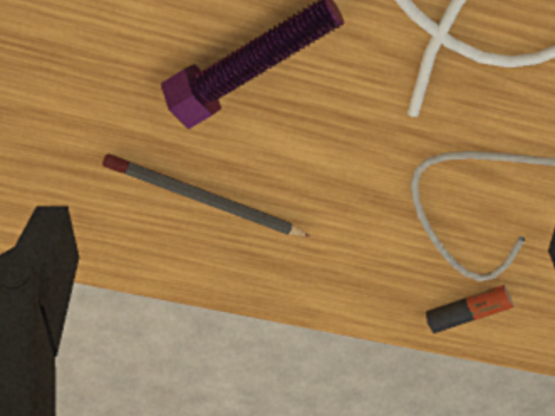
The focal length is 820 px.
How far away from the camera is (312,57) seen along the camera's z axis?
0.38m

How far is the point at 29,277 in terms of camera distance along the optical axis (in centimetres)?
14.3

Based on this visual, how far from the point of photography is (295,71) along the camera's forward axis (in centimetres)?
38.5

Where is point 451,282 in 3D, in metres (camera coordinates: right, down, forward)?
(0.104, 0.044, 0.498)

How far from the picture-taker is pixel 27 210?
442mm

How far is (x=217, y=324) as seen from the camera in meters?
1.50

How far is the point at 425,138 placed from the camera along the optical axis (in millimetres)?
418

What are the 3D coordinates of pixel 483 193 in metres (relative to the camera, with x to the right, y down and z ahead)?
(0.111, -0.008, 0.447)

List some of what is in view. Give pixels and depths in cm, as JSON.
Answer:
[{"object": "battery", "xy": [468, 309], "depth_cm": 49.8}, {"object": "bolt", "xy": [245, 62], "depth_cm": 35.9}, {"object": "pencil", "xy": [200, 195], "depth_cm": 43.1}]

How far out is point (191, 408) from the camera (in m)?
1.69

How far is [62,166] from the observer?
421 mm
